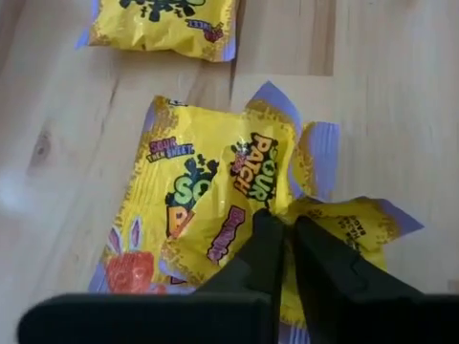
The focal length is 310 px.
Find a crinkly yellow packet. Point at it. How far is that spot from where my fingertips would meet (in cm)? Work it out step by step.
Where the fingertips would meet: pixel (288, 229), depth ≈ 11.0 cm
Crinkly yellow packet: pixel (187, 27), depth ≈ 13.2 cm
Ahead = object depth - fingertip depth = 13.2 - 11.0 = 2.2 cm
Right of the fingertips ≈ -4.1 cm
Down from the fingertips ≈ -8.2 cm
Straight-line distance = sqrt(ahead^2 + right^2 + down^2) = sqrt(2.2^2 + (-4.1)^2 + (-8.2)^2) = 9.4 cm
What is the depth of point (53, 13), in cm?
16.0
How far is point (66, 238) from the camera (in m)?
0.127
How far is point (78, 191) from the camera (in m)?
0.132
